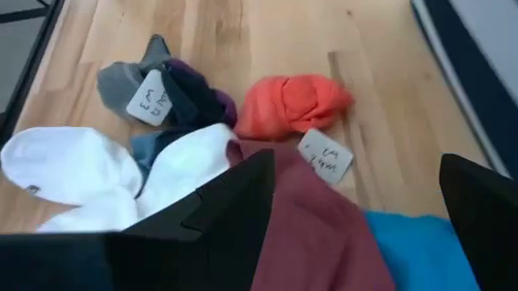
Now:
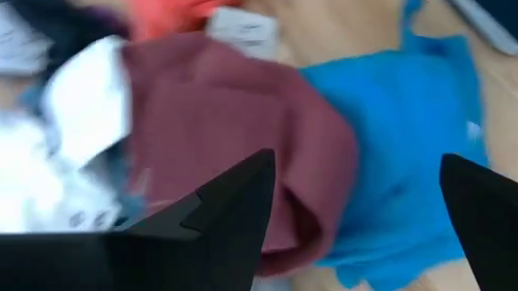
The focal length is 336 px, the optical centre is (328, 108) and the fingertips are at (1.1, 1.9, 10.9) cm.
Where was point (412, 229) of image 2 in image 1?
out of view
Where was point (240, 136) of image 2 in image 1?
[301, 261]
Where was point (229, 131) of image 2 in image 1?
[294, 251]
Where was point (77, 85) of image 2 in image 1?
[184, 153]
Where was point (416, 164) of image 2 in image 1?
out of view
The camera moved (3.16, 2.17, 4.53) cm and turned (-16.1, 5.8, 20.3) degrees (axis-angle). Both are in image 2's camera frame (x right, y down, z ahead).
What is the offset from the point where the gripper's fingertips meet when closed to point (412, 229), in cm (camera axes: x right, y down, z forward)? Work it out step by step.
In image 1: out of view, so can't triangulate
Estimated depth ≈ 17.9 cm
Right of the camera = (x - centre x) · depth / focal length = (412 - 328) · 17.9 / 336 = 4.5 cm
Down from the camera = (y - centre y) · depth / focal length = (229 - 108) · 17.9 / 336 = 6.4 cm
From the fingertips = (right, down, depth) - fingertips = (4.5, 6.4, 17.9) - (1.1, 1.9, 10.9) = (3.4, 4.5, 7.0) cm
Between the fingers? no
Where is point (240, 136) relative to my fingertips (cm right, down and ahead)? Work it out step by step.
In image 1: (301, 261)
Lens distortion: small
With the camera's turn undone = (301, 261) rotated by (16.1, -5.8, -20.3) degrees = (306, 165)
Disparity in x = 306 - 240 = 66 px
Pixels from centre = 306 - 328 = -22 px
Depth = (focal length · move right - pixels from centre · move ahead) / disparity = (336 · 3.16 - (-22) · 4.53) / 66 = (1061.76 - (-99.66)) / 66 = 1161.42 / 66 = 17.6 cm
Right of the camera = (x - centre x) · depth / focal length = (240 - 328) · 17.6 / 336 = -4.6 cm
Down from the camera = (y - centre y) · depth / focal length = (136 - 108) · 17.6 / 336 = 1.5 cm
From the fingertips = (right, down, depth) - fingertips = (-4.6, 1.5, 17.6) - (1.1, 1.9, 10.9) = (-5.7, -0.4, 6.7) cm
Between the fingers? no
